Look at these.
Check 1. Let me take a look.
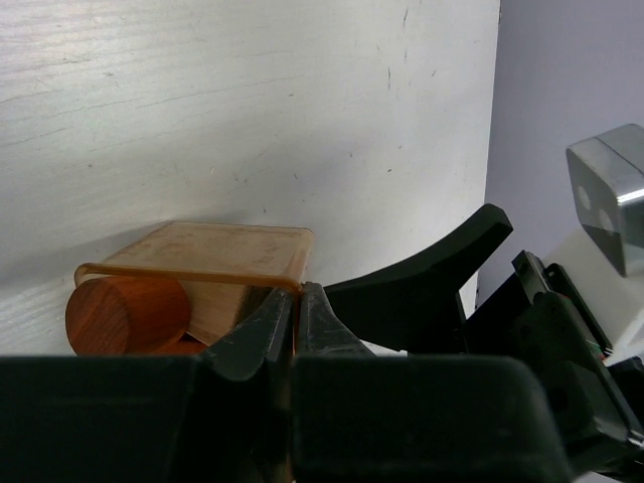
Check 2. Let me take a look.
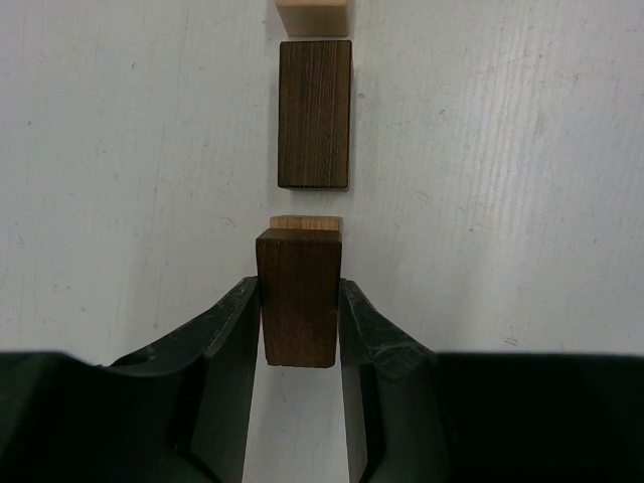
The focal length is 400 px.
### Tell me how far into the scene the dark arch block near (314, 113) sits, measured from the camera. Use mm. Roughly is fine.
162 millimetres.

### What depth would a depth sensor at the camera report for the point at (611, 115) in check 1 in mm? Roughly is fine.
412 millimetres.

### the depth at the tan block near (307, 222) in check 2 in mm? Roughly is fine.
162 millimetres.

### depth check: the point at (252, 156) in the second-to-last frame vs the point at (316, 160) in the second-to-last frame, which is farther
The point at (316, 160) in the second-to-last frame.

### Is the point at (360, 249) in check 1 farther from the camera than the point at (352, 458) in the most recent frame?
Yes.

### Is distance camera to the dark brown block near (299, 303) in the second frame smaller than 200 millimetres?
Yes.

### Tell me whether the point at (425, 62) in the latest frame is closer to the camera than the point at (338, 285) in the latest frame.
No.

